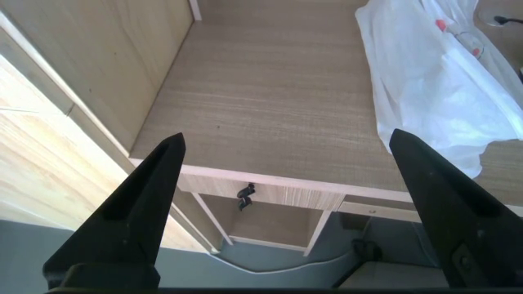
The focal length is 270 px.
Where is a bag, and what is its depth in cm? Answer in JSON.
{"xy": [433, 90], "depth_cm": 27.3}
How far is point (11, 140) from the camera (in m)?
0.34
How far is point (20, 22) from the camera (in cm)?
21.1
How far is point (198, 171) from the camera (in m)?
0.37
